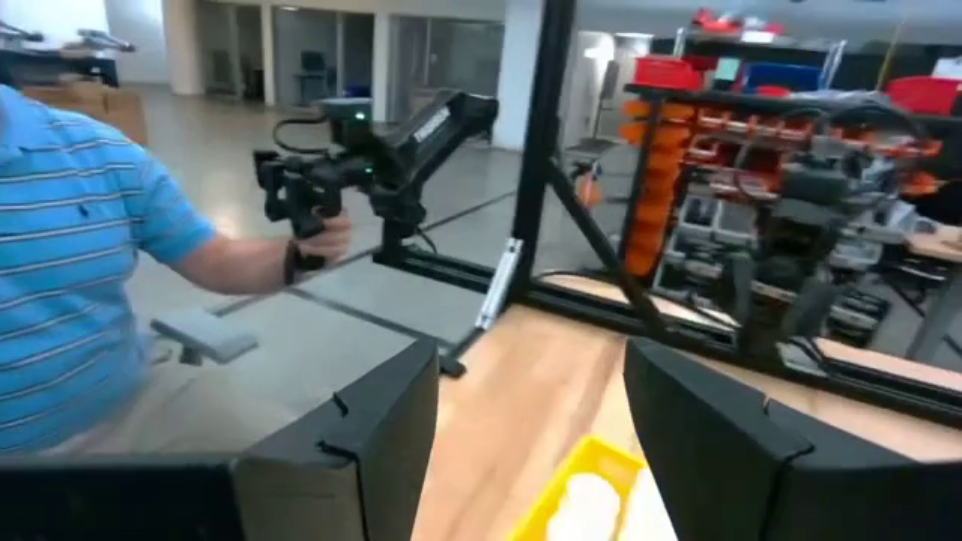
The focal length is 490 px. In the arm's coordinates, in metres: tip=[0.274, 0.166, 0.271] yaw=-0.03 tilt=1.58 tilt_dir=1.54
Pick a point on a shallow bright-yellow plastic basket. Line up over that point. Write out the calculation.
Shallow bright-yellow plastic basket: at (595, 457)
Going straight down, the gripper lands: below the image
Error right in the image: about 0.106 m
Error up in the image: about 0.242 m
Image right, in the arm's axes = (cos(yaw), sin(yaw)) = (cos(-0.03), sin(-0.03)) = (1.000, -0.030)
Image up, in the arm's axes = (-sin(yaw), cos(yaw)) = (0.030, 1.000)
Move = error right * image right + error up * image up = 0.106 * (1.000, -0.030) + 0.242 * (0.030, 1.000) = (0.113, 0.239) m
Target = tip + move = (0.274, 0.166) + (0.113, 0.239) = (0.387, 0.405) m
Length of the move = sqrt(0.113^2 + 0.239^2) = 0.264 m
Lined up before moving (within 0.02 m)? 0.264 >= 0.02, so no
